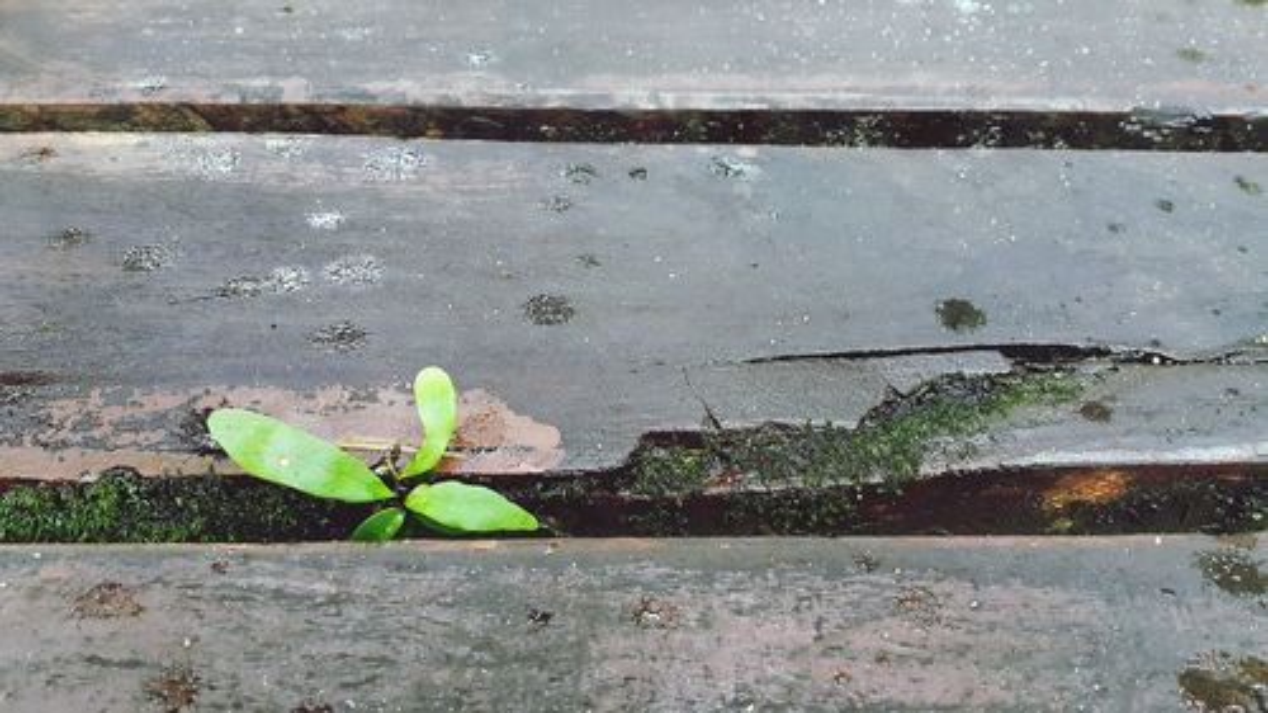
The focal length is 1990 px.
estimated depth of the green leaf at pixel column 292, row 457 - 49.9 centimetres
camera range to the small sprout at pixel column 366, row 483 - 50.3 centimetres
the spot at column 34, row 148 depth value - 58.9 centimetres
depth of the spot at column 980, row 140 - 61.5 centimetres
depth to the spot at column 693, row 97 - 61.6 centimetres
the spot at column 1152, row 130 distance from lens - 61.7 centimetres
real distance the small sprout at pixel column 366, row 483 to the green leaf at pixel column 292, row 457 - 1.9 centimetres
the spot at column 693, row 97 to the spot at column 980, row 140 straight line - 9.0 centimetres
